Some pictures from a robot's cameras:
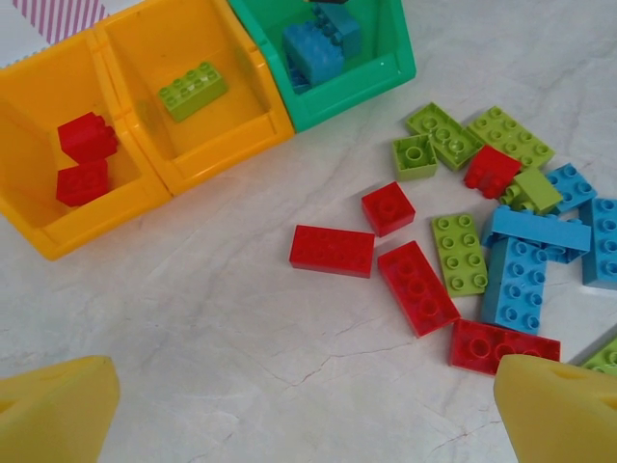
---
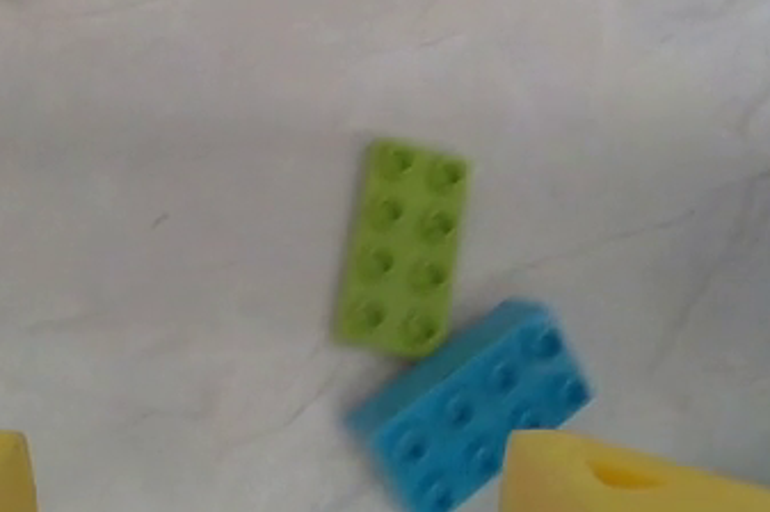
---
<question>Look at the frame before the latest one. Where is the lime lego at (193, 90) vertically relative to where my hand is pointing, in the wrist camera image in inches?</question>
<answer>Up by 1.4 inches.</answer>
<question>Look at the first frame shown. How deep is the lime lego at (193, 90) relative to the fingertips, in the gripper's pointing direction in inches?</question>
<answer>About 13.2 inches.</answer>
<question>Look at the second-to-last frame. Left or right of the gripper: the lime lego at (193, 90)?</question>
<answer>Left.</answer>
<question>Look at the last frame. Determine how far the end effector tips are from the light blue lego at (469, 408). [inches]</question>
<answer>About 6.4 inches.</answer>
